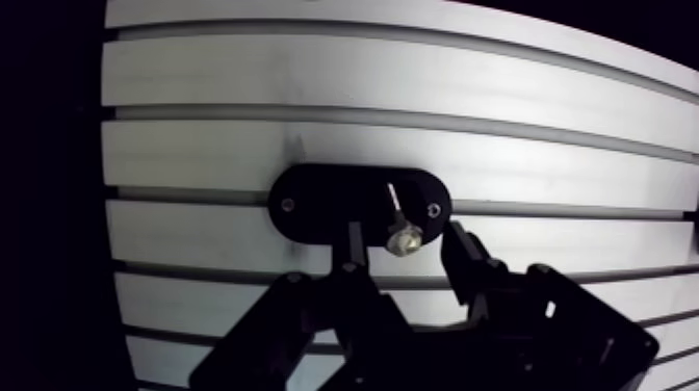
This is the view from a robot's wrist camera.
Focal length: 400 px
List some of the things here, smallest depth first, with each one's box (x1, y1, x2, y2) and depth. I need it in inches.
- small metal key: [386, 183, 422, 257]; 7.1 in
- black oval plate: [267, 164, 451, 246]; 8.5 in

